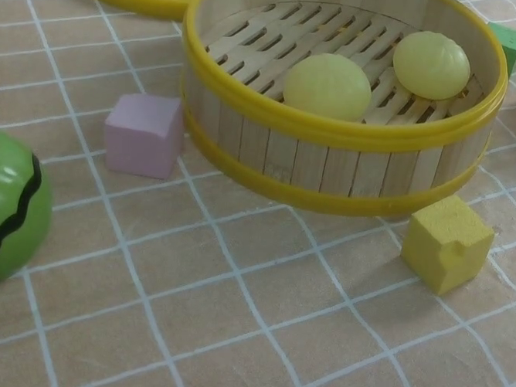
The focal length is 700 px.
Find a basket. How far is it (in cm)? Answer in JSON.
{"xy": [286, 9], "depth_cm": 55.4}
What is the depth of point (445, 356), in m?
0.356
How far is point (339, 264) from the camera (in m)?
0.392
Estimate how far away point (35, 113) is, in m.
0.442
